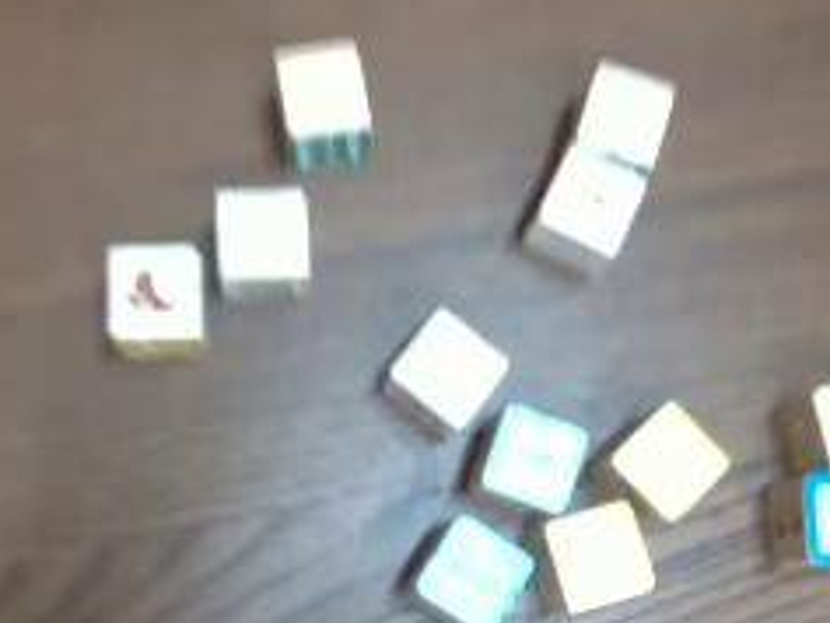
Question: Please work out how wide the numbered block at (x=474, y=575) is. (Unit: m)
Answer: I'd put it at 0.030m.

